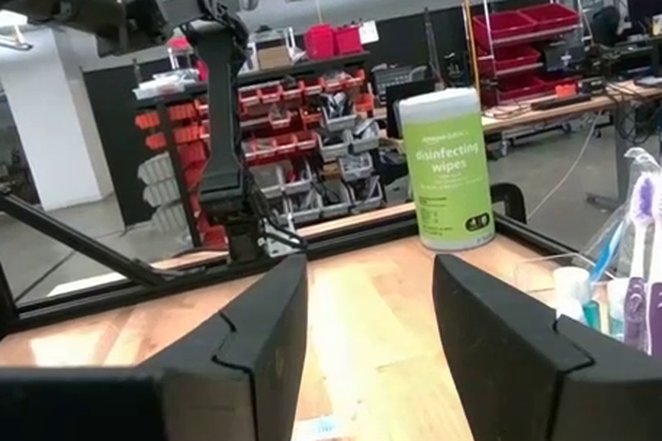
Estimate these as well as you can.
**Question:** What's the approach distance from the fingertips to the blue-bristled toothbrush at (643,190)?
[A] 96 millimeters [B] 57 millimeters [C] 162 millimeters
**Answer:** C

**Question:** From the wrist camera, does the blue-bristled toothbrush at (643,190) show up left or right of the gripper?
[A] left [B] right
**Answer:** B

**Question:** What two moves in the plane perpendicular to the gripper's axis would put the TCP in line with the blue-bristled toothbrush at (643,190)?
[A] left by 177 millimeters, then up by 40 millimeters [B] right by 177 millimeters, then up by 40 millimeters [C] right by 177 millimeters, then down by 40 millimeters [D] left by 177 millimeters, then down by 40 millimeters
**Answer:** C

